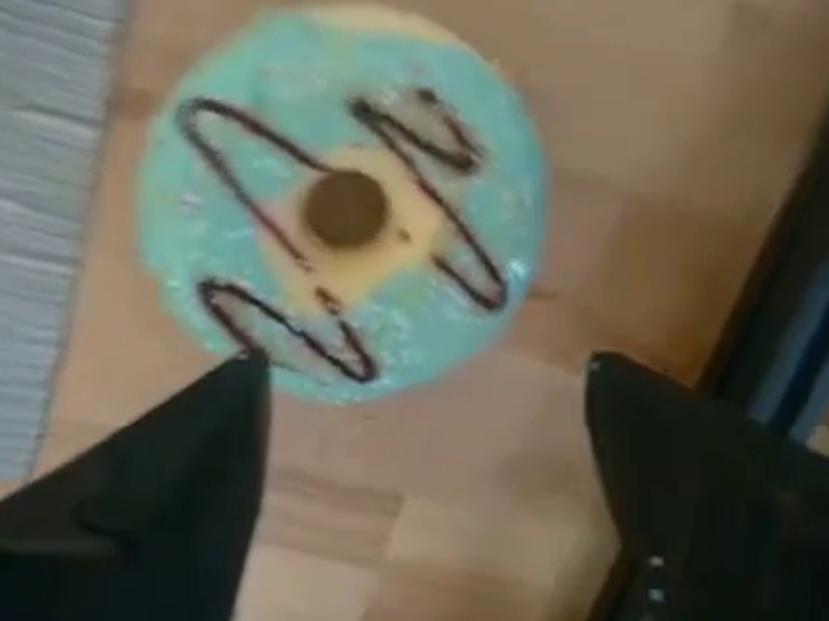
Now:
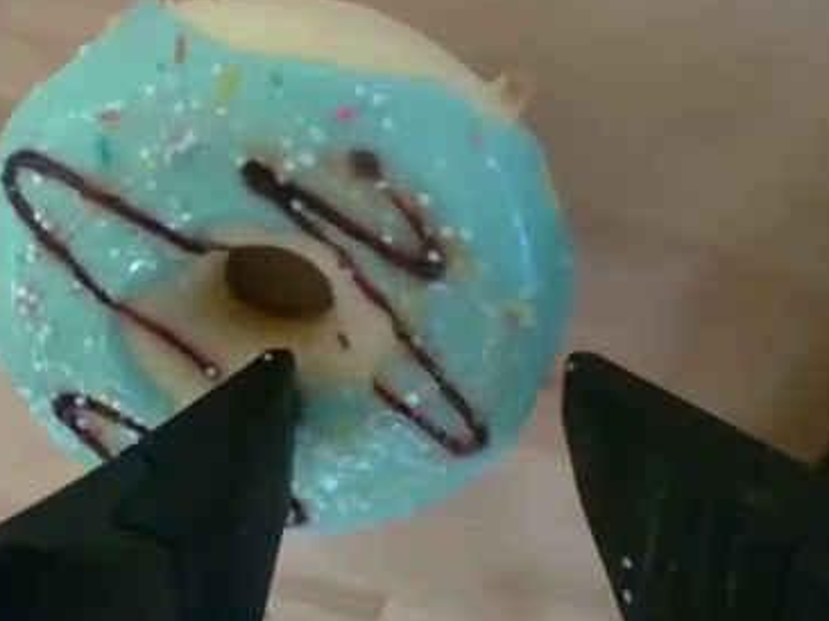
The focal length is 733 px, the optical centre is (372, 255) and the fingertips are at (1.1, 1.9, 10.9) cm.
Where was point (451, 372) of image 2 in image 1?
[482, 242]
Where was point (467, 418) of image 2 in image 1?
[495, 276]
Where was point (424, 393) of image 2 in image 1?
[465, 261]
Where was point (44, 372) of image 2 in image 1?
[194, 262]
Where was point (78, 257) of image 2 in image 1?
[231, 169]
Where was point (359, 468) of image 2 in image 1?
[417, 326]
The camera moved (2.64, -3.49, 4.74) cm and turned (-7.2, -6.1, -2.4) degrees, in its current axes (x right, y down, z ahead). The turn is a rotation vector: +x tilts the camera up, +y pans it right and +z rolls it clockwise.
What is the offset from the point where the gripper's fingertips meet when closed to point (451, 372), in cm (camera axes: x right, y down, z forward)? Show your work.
In image 1: (482, 242)
Lens distortion: small
Without the rotation = (482, 242) rotated by (7.2, 6.1, 2.4) degrees = (567, 154)
Shift in y = 154 - 372 = -218 px
Pixels from centre = 154 - 255 = -101 px
Depth = (focal length * move down - pixels from centre * move ahead) / shift = (733 * (-3.49) - (-101) * 4.74) / (-218) = (-2558.17 - (-478.74)) / (-218) = -2079.43 / (-218) = 9.5 cm
Right of the camera = (x - centre x) * depth / focal length = (451 - 372) * 9.5 / 733 = 1.0 cm
Down from the camera = (y - centre y) * depth / focal length = (372 - 255) * 9.5 / 733 = 1.5 cm
From the fingertips = (right, down, depth) - fingertips = (1.0, 1.5, 9.5) - (1.1, 1.9, 10.9) = (-0.1, -0.4, -1.4) cm
Is that point where the fingertips would close? yes
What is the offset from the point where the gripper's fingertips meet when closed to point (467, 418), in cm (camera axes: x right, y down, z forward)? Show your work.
In image 1: (495, 276)
Lens distortion: small
Without the rotation = (495, 276) rotated by (7.2, 6.1, 2.4) degrees = (579, 190)
Shift in y = 190 - 418 = -228 px
Pixels from centre = 190 - 255 = -65 px
Depth = (focal length * move down - pixels from centre * move ahead) / shift = (733 * (-3.49) - (-65) * 4.74) / (-228) = (-2558.17 - (-308.1)) / (-228) = -2250.07 / (-228) = 9.9 cm
Right of the camera = (x - centre x) * depth / focal length = (467 - 372) * 9.9 / 733 = 1.3 cm
Down from the camera = (y - centre y) * depth / focal length = (418 - 255) * 9.9 / 733 = 2.2 cm
From the fingertips = (right, down, depth) - fingertips = (1.3, 2.2, 9.9) - (1.1, 1.9, 10.9) = (0.2, 0.3, -1.0) cm
Is that point where the fingertips would close? yes
